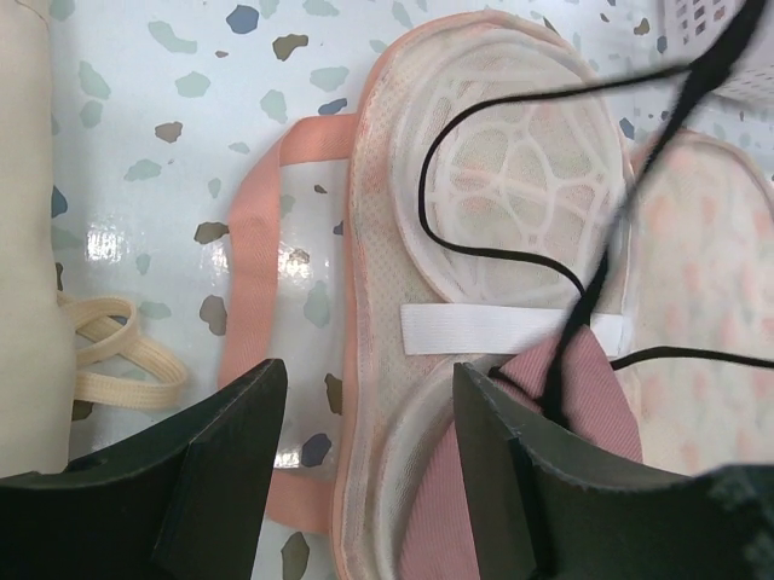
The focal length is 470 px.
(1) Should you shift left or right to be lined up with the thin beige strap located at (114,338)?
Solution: The answer is left.
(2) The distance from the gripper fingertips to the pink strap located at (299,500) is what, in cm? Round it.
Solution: Looks like 8 centimeters.
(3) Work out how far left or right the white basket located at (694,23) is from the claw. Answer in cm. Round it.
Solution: Close to 21 centimeters right.
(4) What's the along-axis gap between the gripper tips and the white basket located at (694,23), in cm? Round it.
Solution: 26 centimeters along the approach axis.
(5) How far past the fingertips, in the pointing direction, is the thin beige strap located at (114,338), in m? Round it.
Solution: It's 0.02 meters.
